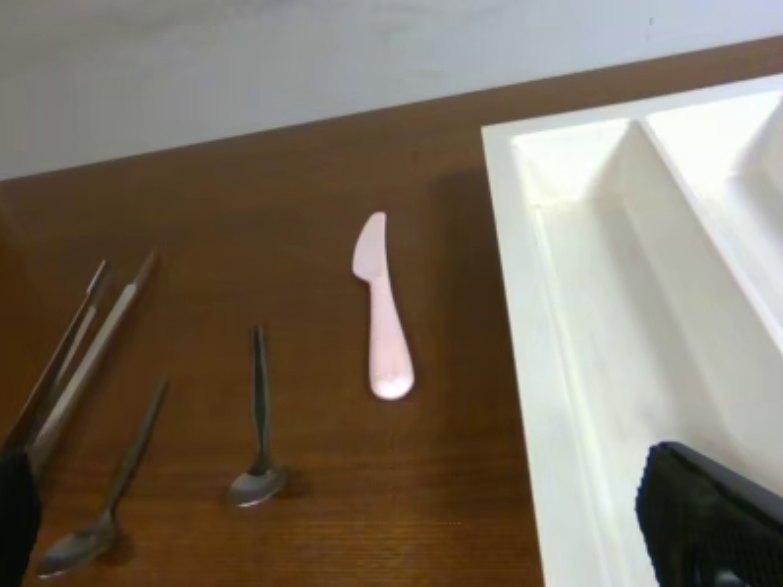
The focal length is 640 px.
> To set a block down between the large metal spoon at (91, 540) and the pale plastic knife at (391, 373) in the image, which side of the large metal spoon at (91, 540) should it go on, right or left?
right
> To drag the pale plastic knife at (391, 373) away from the large metal spoon at (91, 540), should I pull it leftward in the picture?
no
> Suppose the gripper picks items starting from the bottom of the frame and working up. Which of the large metal spoon at (91, 540) or the pale plastic knife at (391, 373) does it pick second?
the pale plastic knife
